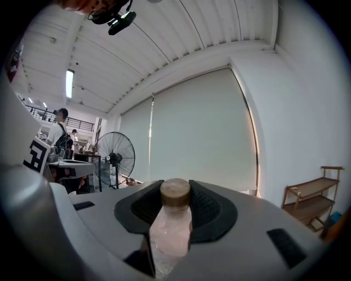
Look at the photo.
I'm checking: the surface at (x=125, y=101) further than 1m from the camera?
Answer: Yes
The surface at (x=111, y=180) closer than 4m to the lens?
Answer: Yes
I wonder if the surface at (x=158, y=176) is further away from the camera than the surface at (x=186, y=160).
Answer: Yes
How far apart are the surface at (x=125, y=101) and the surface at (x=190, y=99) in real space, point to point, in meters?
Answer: 2.05
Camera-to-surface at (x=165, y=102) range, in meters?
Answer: 1.64
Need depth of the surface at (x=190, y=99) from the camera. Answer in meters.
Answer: 1.36
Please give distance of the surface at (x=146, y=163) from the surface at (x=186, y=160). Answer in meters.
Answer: 0.90
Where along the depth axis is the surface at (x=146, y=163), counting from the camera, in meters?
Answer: 1.64
